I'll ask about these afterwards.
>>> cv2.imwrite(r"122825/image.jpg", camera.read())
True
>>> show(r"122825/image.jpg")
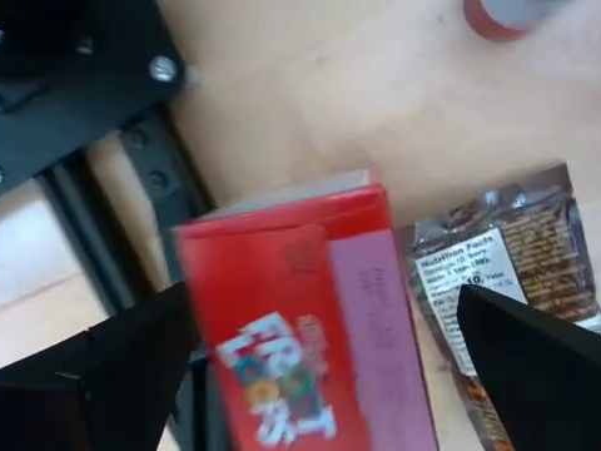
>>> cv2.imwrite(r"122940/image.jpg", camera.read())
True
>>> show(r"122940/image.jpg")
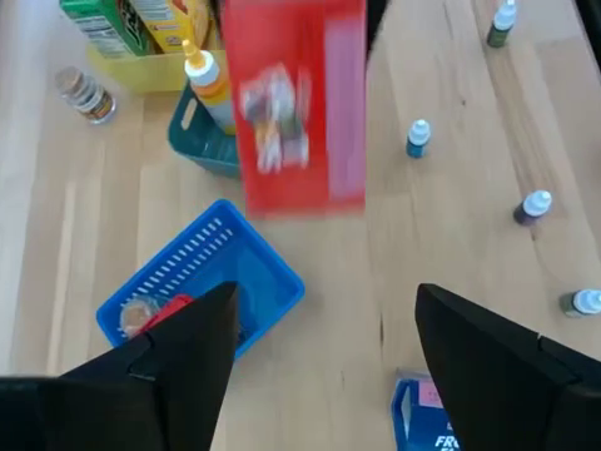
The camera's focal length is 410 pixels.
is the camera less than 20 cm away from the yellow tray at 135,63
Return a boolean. False
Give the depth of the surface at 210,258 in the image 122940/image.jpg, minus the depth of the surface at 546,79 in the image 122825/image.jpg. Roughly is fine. 22 cm
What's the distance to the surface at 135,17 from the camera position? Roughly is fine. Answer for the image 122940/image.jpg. 41 cm
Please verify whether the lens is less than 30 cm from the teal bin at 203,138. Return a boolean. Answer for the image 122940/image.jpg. False
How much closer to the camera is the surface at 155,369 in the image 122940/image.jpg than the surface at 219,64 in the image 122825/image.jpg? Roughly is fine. 13 cm
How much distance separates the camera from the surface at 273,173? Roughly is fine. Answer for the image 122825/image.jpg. 20 cm
